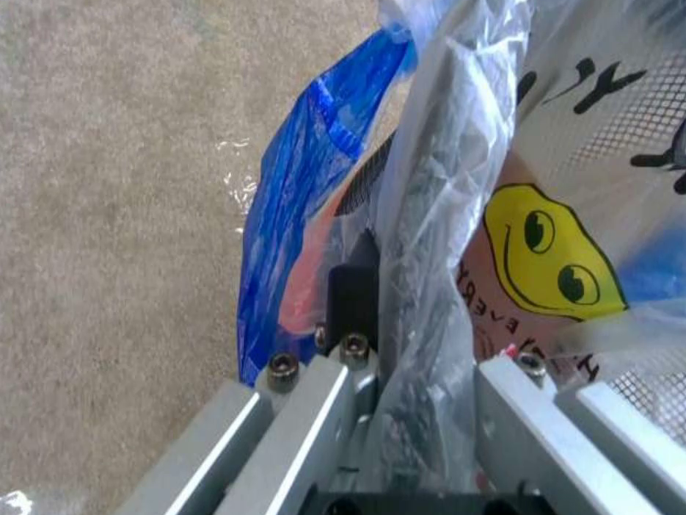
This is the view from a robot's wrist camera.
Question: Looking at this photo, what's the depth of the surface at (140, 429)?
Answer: 32.8 centimetres

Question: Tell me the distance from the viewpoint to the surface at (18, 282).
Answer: 33.2 centimetres

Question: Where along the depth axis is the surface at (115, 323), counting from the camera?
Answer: 34.6 centimetres

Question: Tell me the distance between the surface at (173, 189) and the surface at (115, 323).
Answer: 12.3 centimetres

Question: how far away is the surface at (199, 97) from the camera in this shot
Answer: 44.2 centimetres

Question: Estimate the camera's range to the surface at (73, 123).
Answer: 38.4 centimetres

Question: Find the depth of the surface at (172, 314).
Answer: 36.5 centimetres

